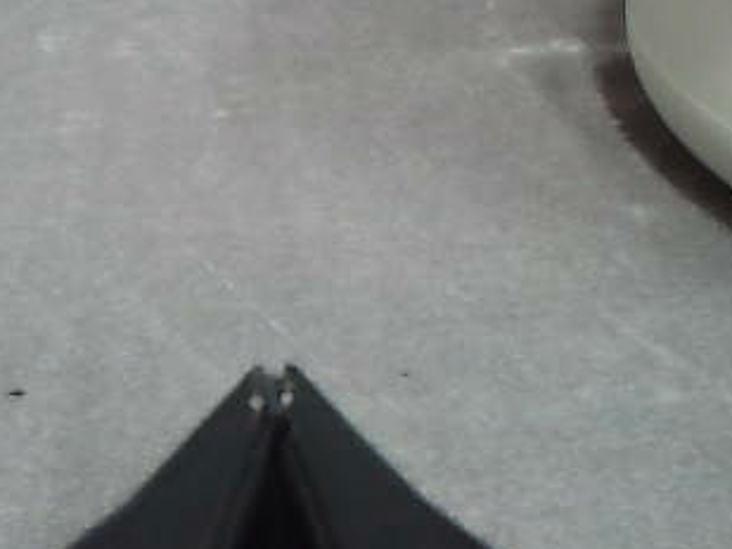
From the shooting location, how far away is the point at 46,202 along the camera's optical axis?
33.6 cm

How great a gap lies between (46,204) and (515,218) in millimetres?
149

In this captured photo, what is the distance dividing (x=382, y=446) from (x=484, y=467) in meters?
0.025

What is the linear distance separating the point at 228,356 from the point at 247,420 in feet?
0.589

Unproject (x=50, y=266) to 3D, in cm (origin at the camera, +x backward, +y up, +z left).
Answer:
(-31.3, 0.2, 9.3)

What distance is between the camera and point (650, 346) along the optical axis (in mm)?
305

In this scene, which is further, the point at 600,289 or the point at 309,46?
the point at 309,46

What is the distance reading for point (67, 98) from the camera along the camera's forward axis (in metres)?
0.384

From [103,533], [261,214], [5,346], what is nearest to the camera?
[103,533]

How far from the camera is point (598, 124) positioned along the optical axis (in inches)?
15.43

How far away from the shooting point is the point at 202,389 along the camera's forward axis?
0.281m

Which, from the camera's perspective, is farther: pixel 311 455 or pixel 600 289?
pixel 600 289

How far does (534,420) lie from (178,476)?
0.192 m

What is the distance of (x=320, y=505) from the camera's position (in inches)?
3.78

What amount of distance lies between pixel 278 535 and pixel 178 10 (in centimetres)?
36.0

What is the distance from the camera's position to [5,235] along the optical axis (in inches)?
12.70

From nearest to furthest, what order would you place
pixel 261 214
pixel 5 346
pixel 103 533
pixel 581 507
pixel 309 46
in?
pixel 103 533 < pixel 581 507 < pixel 5 346 < pixel 261 214 < pixel 309 46

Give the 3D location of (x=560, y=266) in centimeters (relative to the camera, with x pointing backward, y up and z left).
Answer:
(-32.8, 0.3, -5.8)

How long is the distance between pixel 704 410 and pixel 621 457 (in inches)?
1.16

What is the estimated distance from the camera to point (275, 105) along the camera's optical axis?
0.390 meters

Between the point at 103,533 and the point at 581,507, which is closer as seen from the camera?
the point at 103,533

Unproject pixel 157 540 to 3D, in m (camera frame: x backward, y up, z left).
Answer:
(-0.089, -0.022, 0.017)

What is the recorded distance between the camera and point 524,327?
0.307m
